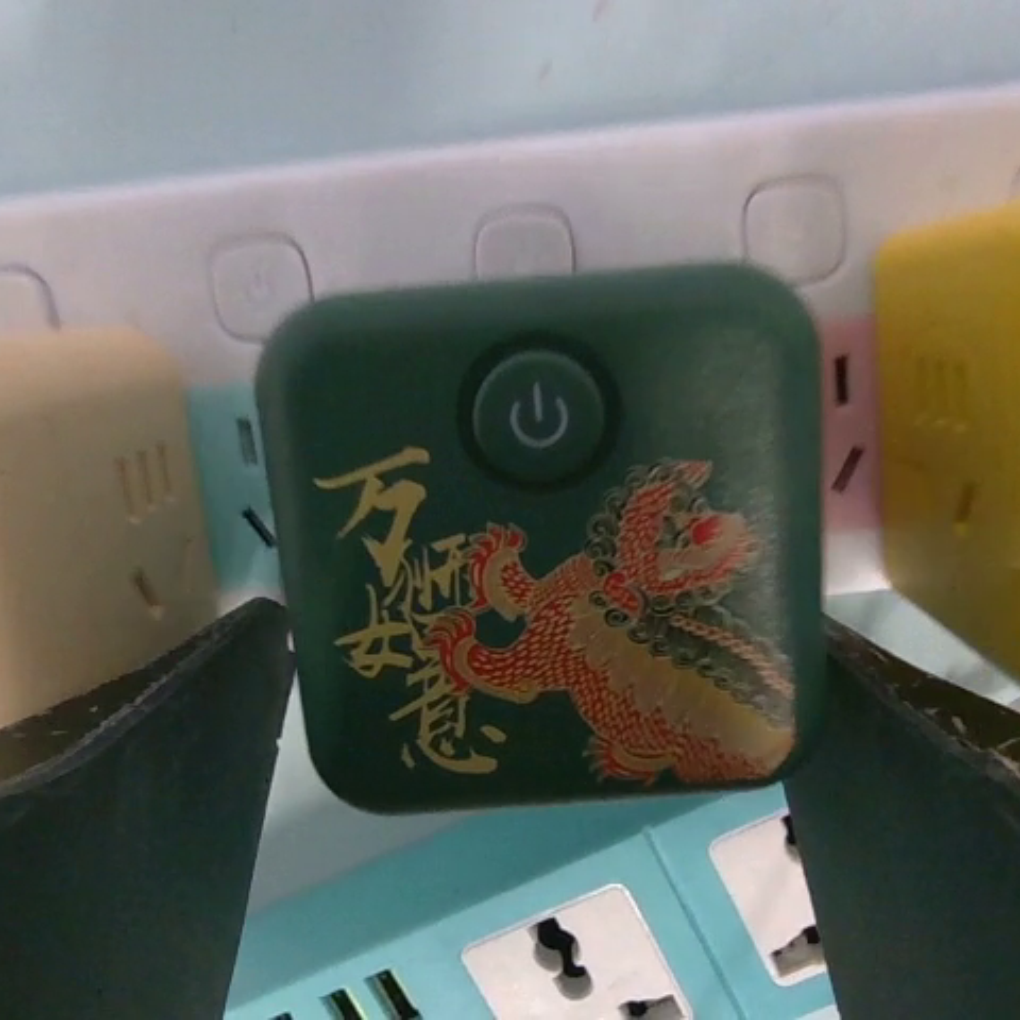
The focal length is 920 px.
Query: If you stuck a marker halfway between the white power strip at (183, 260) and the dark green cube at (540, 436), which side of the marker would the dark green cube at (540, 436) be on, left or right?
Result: Right.
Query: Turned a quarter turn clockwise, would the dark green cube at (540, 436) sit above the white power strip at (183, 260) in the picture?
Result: No.
